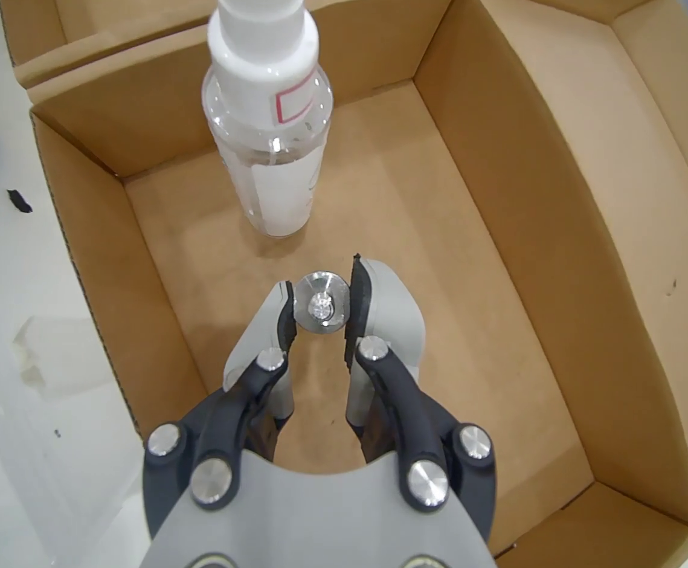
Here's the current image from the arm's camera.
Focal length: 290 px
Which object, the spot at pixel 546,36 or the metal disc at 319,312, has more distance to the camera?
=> the spot at pixel 546,36
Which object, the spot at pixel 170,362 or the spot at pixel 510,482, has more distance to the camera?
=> the spot at pixel 510,482
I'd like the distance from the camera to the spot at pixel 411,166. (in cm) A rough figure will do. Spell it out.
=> nineteen centimetres
